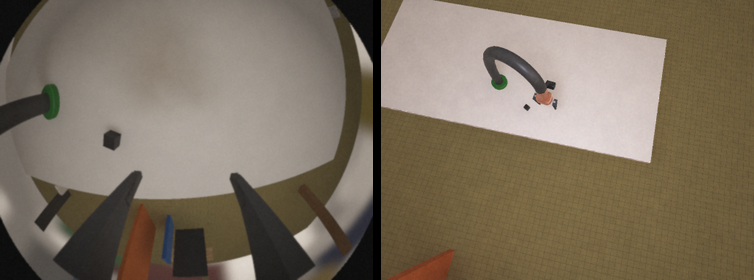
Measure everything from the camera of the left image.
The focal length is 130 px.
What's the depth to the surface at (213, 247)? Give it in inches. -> 72 in
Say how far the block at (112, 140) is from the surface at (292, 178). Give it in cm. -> 186 cm
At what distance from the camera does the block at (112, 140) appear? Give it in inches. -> 7 in
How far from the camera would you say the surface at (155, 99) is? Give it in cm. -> 18 cm
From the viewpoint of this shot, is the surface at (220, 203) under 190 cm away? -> yes
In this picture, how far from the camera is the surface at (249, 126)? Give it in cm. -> 20 cm
